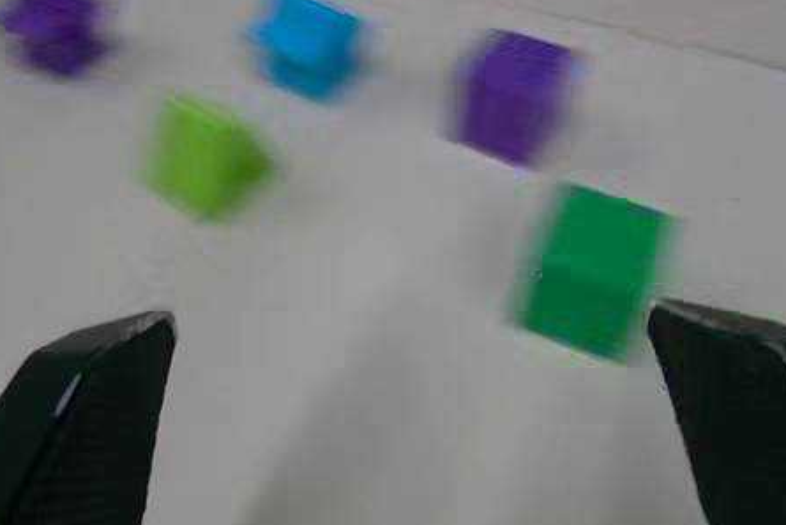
The span of the dark green block at (x=592, y=267) from edge to edge is 1.2 inches.
The distance from the camera to the dark green block at (x=592, y=267) comes out to 6.4 inches.
